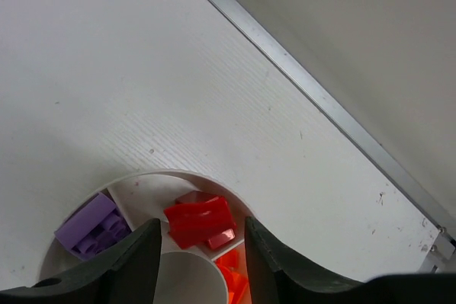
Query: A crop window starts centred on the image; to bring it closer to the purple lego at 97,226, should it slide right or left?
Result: Left.
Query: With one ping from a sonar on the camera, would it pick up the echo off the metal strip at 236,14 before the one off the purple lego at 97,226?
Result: No.
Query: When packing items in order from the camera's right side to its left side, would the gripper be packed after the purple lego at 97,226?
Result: No.
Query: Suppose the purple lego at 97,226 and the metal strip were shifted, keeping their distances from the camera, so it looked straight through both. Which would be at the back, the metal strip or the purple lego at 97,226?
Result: The metal strip.
